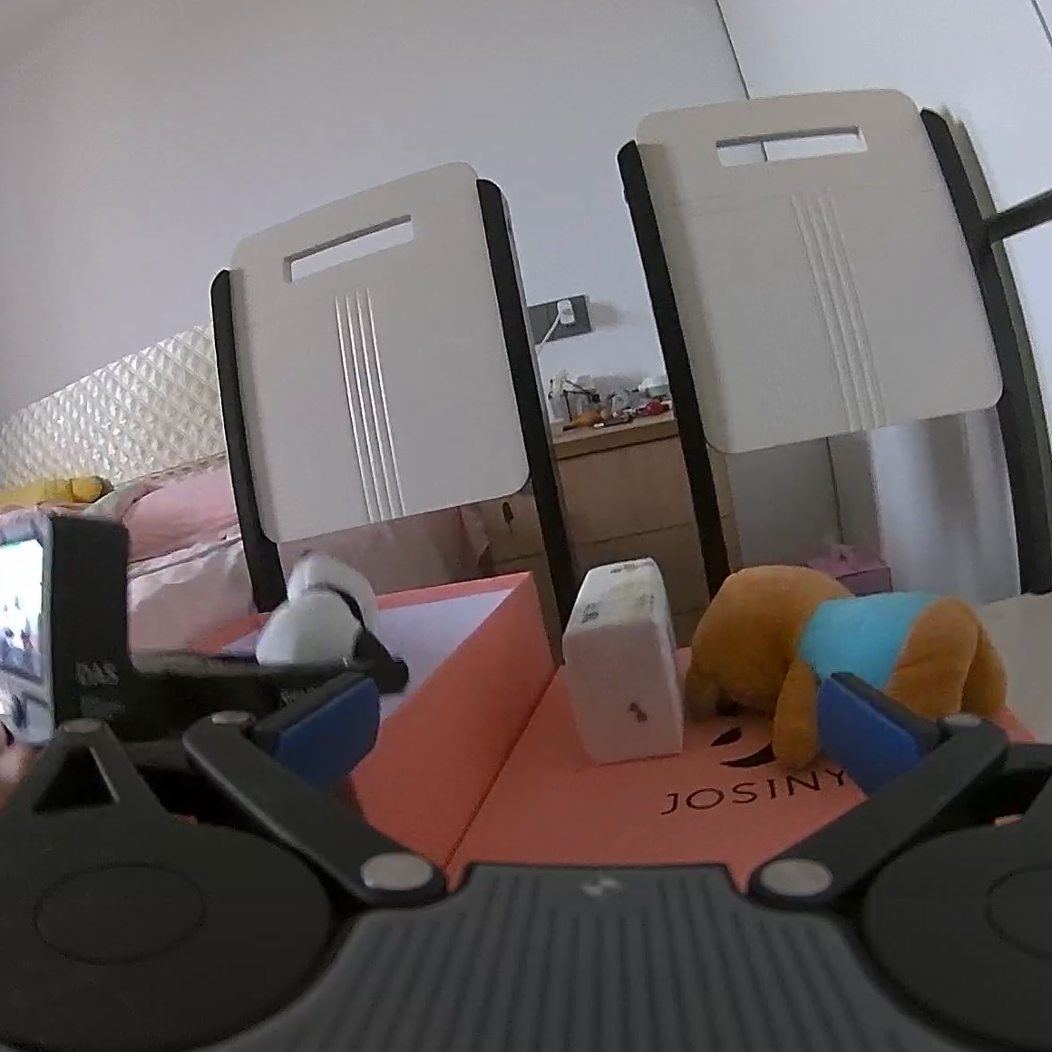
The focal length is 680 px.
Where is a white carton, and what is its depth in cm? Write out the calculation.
Position in the image: (623, 676)
Edges: (563, 669), (674, 654)
Apparent size = √((674 − 563)² + (669 − 654)²) = 112 px
True size ≈ 6.0 cm
Distance = focal length × true size ÷ apparent size = 680 × 6.0 ÷ 112 = 36.4 cm
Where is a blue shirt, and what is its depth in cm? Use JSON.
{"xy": [850, 649], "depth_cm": 31.4}
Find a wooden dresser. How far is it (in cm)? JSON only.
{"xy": [623, 477], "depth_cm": 103.5}
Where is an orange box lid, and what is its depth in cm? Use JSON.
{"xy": [705, 794], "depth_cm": 31.4}
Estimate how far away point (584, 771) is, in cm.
36.4
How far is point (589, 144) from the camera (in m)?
1.331
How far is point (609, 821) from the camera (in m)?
0.308
